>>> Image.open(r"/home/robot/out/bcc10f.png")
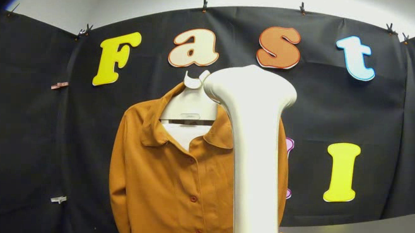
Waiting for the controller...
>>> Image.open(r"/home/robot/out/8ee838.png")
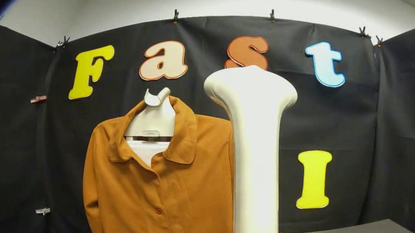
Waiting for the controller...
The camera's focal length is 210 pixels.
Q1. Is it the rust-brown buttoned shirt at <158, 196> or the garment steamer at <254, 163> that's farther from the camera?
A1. the rust-brown buttoned shirt

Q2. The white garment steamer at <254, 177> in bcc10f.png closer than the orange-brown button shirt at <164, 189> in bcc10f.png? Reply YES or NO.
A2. YES

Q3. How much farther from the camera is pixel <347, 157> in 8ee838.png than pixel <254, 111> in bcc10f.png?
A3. 65.7 cm

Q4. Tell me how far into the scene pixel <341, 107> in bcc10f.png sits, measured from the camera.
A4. 77.8 cm

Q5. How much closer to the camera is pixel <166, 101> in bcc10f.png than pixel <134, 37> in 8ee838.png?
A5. 53.5 cm

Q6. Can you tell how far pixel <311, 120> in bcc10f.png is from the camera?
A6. 80.1 cm

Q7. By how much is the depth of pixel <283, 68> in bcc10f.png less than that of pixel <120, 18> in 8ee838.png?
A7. 23.6 cm

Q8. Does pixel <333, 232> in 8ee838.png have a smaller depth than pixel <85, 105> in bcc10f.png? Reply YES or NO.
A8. YES

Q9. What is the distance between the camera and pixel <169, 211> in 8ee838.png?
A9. 43.4 cm

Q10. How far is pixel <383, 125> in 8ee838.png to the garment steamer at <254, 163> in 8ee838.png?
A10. 107.2 cm

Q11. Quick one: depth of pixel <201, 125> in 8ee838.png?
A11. 48.6 cm

